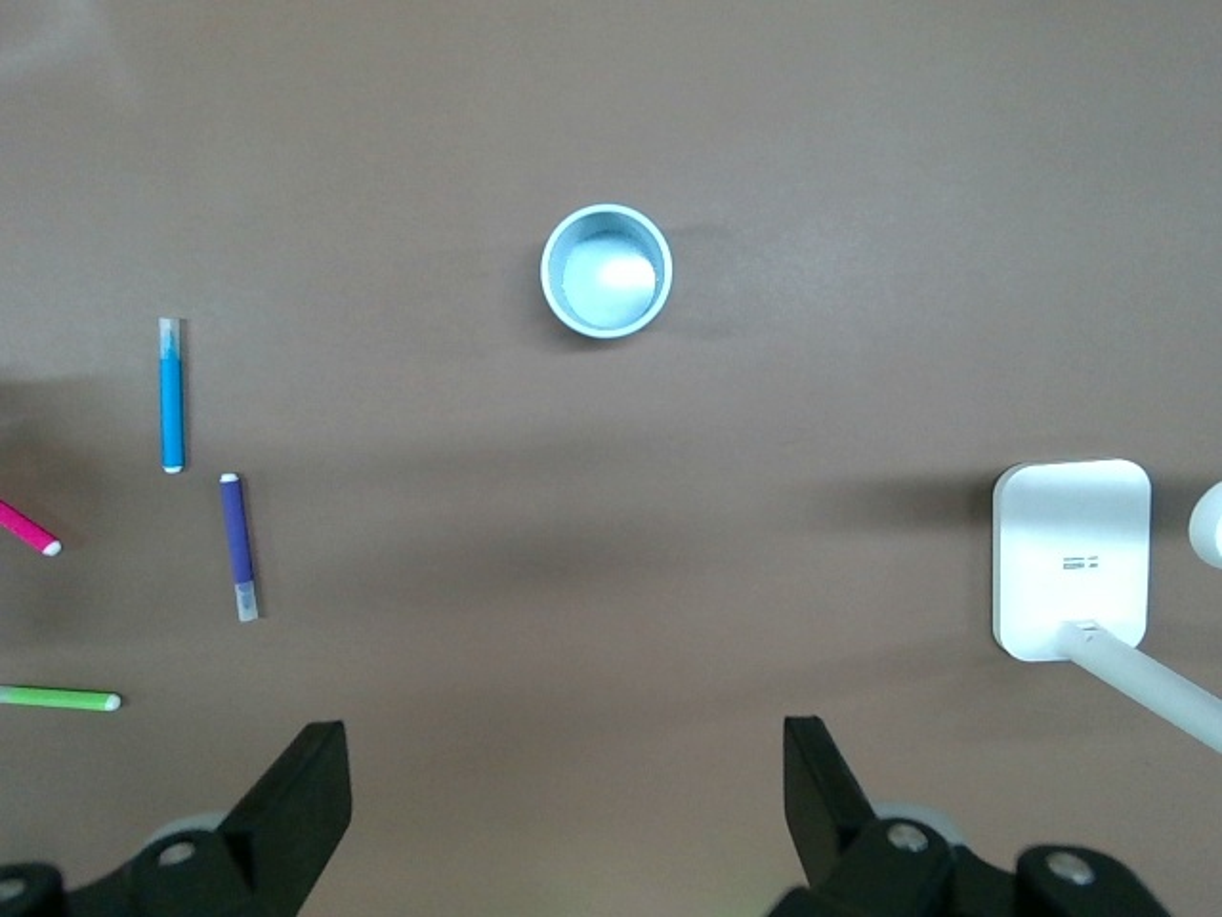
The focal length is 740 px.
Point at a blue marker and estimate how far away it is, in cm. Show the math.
Location: (231, 488)
Endpoints: (228, 472), (249, 620)
Apparent size = sqrt((249 - 228)**2 + (620 - 472)**2) = 149 px
Actual size ~ 13.4 cm
Distance from the camera = focal length * actual size / apparent size = 740 * 13.4 / 149 = 66.6 cm
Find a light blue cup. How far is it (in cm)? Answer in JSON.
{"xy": [604, 272], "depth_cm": 59.8}
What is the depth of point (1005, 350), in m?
0.598
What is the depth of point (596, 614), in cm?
65.0
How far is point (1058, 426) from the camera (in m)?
0.605
